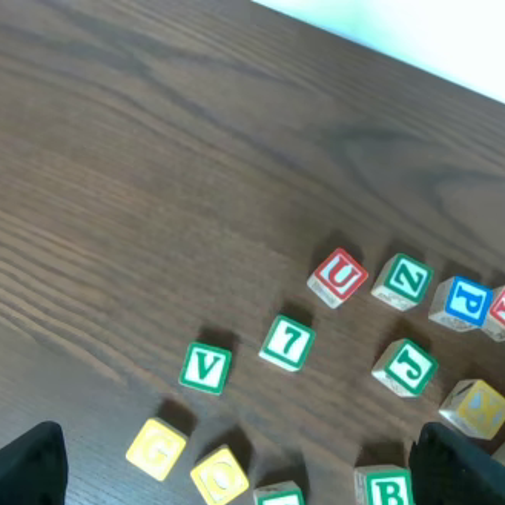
Suppose the green-edged cube seen at column 287, row 344 gets packed so it sits right over the yellow cube seen at column 155, row 450. In the photo, does the green-edged cube seen at column 287, row 344 move right or left?
(1) right
(2) left
=> (2)
To find the yellow cube seen at column 155, row 450 in a copy of this photo flipped top-to-bottom, should you look on the right or left?
(1) right
(2) left
=> (2)
Sliding a ruler held flat across the picture from its top edge downward, which of the yellow cube seen at column 155, row 450 or the green-edged cube seen at column 287, row 344 does the ruler reach first?
(1) the yellow cube
(2) the green-edged cube
=> (2)
